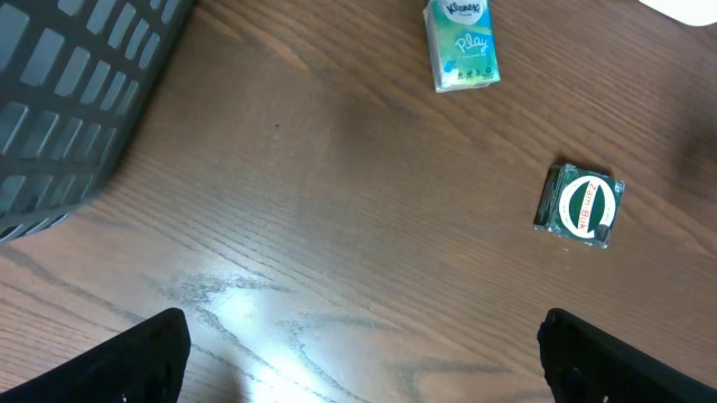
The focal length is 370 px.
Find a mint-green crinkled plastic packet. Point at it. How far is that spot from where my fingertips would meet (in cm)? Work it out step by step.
Where the fingertips would meet: at (357, 331), depth ≈ 9.5 cm
Mint-green crinkled plastic packet: at (462, 45), depth ≈ 29.9 cm
Ahead = object depth - fingertip depth = 29.9 - 9.5 = 20.4 cm
Right of the fingertips ≈ 8.4 cm
Down from the fingertips ≈ -16.4 cm
Distance = √(ahead² + right² + down²) = √(20.4² + 8.4² + (-16.4)²) = 27.5 cm
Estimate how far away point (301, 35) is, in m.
0.315
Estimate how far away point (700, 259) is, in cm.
36.7
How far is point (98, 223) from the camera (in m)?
0.300
